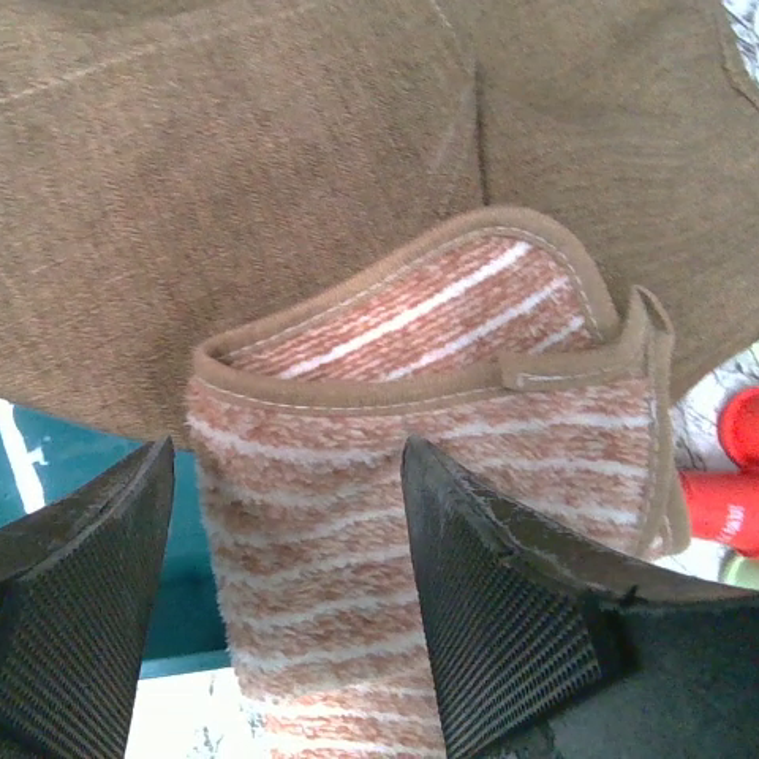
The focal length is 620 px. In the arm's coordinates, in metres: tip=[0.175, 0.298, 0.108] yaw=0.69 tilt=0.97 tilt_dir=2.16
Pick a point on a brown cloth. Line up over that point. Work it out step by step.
Brown cloth: pixel (46, 193)
Where the gripper would land: (272, 457)
Offset right in the picture ≈ -0.057 m
Offset up in the picture ≈ 0.066 m
Picture right, in the arm's axes = (cos(yaw), sin(yaw)) = (cos(0.69), sin(0.69)) = (0.771, 0.637)
Picture up, in the arm's axes = (-sin(yaw), cos(yaw)) = (-0.637, 0.771)
Move = offset right × picture right + offset up × picture up = -0.057 × (0.771, 0.637) + 0.066 × (-0.637, 0.771) = (-0.086, 0.015) m
Target = tip + move = (0.175, 0.298) + (-0.086, 0.015) = (0.089, 0.313) m
Length of the move = √((-0.086)² + 0.015²) = 0.087 m
Lined up before the move (within 0.02 m)? 0.087 ≥ 0.02, so no
